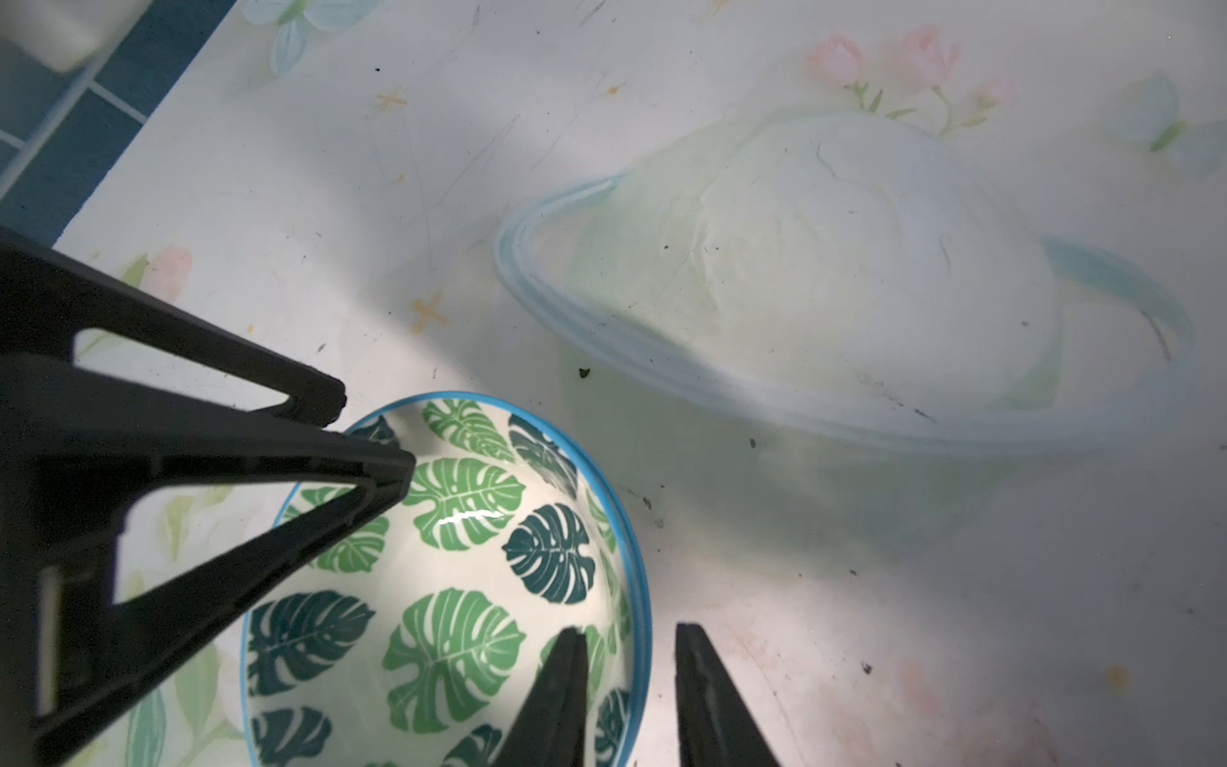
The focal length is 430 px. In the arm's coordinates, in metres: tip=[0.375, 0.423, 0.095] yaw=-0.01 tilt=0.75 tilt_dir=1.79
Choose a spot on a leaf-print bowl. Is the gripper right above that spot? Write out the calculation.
Leaf-print bowl: at (402, 640)
Going straight down, the gripper lands at: (622, 630)
Error right in the image ≈ -0.084 m
Error up in the image ≈ -0.015 m
Image right, in the arm's axes = (cos(yaw), sin(yaw)) = (cos(-0.01), sin(-0.01)) = (1.000, -0.010)
Image up, in the arm's axes = (-sin(yaw), cos(yaw)) = (0.010, 1.000)
Move = error right · image right + error up · image up = -0.084 · (1.000, -0.010) + (-0.015) · (0.010, 1.000) = (-0.084, -0.014) m
Goal = tip + move = (0.375, 0.423) + (-0.084, -0.014) = (0.291, 0.409) m
Length of the move = √((-0.084)² + (-0.014)²) = 0.085 m
Lined up (within 0.02 m)? 0.085 ≥ 0.02, so no
